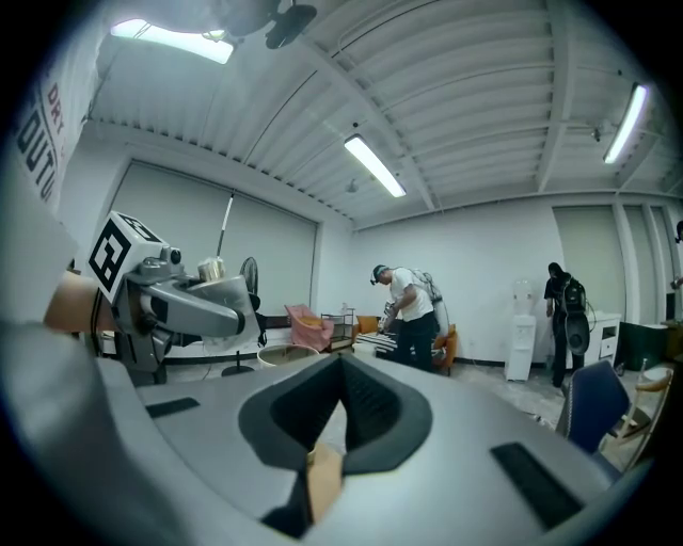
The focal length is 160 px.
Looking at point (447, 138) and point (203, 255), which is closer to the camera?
point (447, 138)

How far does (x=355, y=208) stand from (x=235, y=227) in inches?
94.65

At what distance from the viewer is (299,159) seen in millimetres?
2001

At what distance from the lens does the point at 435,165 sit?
6.251 ft

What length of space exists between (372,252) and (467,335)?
2.510 metres

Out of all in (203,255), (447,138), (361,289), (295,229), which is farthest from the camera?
(361,289)

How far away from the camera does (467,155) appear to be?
1.569m

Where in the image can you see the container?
(211,270)

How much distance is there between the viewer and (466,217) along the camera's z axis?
2.438m

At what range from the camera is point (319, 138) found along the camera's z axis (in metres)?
1.637

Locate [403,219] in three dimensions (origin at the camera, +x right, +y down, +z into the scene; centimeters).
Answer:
(127.1, -116.6, 326.0)

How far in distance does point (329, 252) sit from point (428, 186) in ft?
7.491

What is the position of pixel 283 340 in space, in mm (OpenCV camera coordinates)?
(-1035, 1138, 2497)

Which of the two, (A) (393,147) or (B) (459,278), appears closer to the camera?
(A) (393,147)

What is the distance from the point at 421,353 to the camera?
1.502 metres

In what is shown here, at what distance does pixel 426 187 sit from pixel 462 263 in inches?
56.72

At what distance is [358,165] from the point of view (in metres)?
2.114

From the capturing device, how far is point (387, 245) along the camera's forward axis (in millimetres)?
3419
